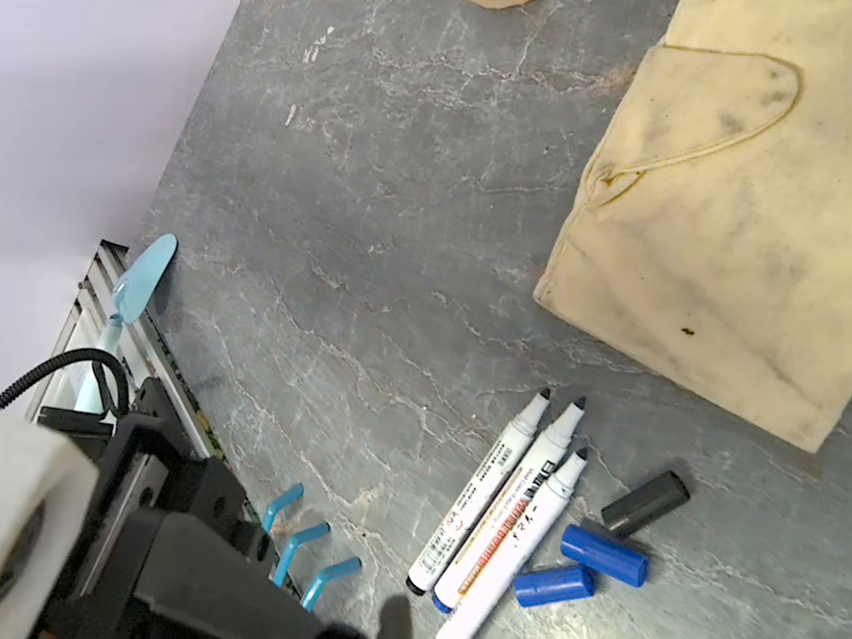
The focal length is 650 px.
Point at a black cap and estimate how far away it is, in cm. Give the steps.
Pixel: (661, 493)
Opposite edges: (606, 526), (682, 483)
Size in the image = √((682 - 606)² + (526 - 483)²) = 87 px
True size ≈ 3.5 cm
Depth = focal length · true size / size in the image = 650 · 3.5 / 87 = 26.1 cm
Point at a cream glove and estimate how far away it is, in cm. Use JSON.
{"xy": [834, 79], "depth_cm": 25.5}
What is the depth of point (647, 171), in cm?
30.3
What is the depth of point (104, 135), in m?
0.679
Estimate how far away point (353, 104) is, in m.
0.474
